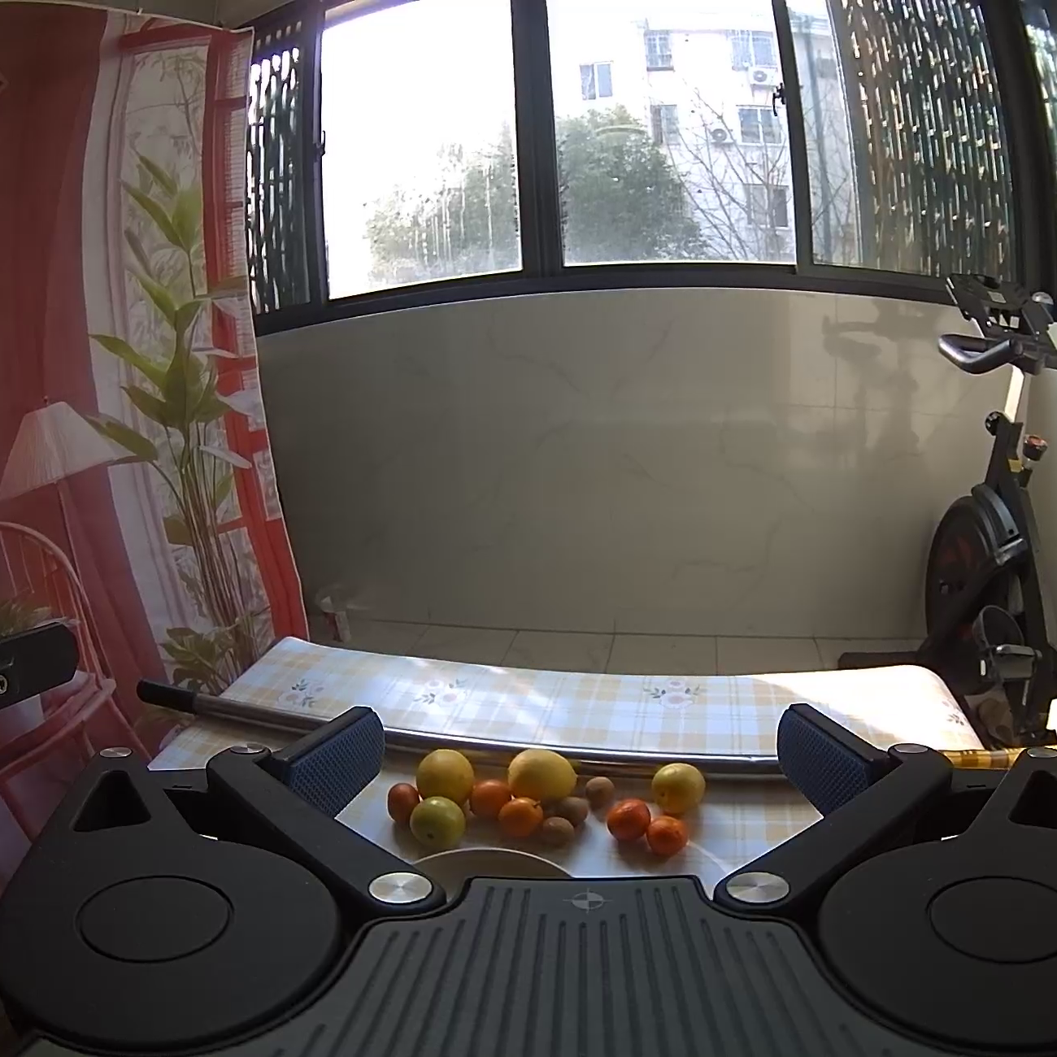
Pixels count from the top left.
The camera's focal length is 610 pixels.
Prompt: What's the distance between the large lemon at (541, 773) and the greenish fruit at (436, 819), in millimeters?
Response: 103 millimeters

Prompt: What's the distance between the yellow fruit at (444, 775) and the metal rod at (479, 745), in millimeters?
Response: 72 millimeters

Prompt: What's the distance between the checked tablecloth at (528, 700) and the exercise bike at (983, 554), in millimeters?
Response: 1038 millimeters

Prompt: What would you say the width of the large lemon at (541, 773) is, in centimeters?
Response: 6.3 centimeters

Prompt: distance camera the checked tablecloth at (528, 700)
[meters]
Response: 0.710 meters

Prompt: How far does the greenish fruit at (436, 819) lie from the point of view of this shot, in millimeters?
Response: 479 millimeters

